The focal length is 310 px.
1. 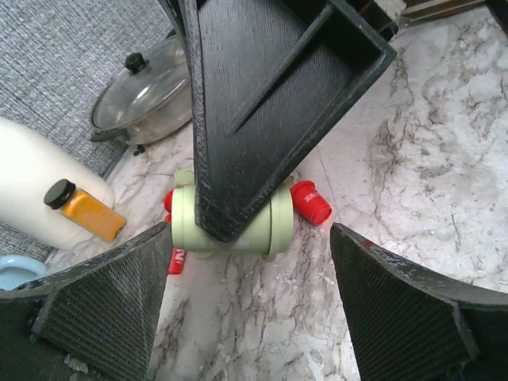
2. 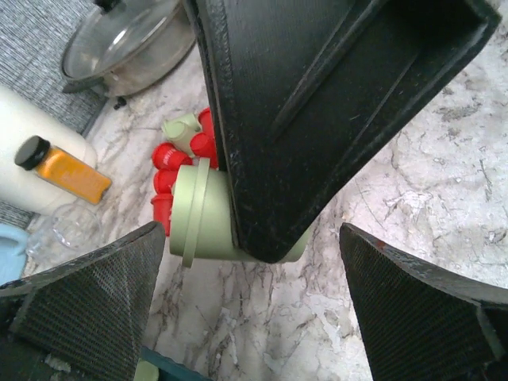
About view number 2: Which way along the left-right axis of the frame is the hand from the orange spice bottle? right
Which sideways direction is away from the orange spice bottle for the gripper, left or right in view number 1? right
